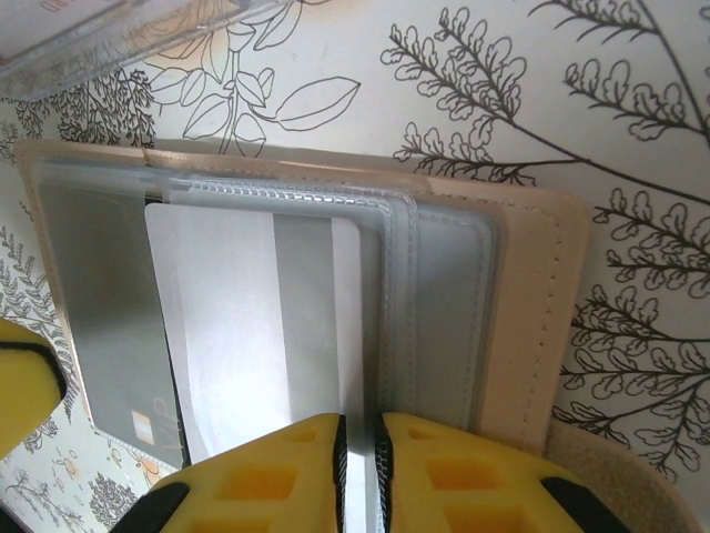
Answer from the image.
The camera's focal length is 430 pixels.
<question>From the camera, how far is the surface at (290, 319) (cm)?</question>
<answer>about 9.3 centimeters</answer>
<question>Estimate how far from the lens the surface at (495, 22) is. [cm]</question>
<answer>about 6.5 centimeters</answer>
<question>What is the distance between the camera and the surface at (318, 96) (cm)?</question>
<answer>about 8.3 centimeters</answer>
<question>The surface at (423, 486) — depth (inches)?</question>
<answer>about 2.4 inches</answer>
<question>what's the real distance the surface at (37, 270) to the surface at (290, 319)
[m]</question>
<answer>about 0.135 meters</answer>
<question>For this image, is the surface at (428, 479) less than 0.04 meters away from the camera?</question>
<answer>no</answer>
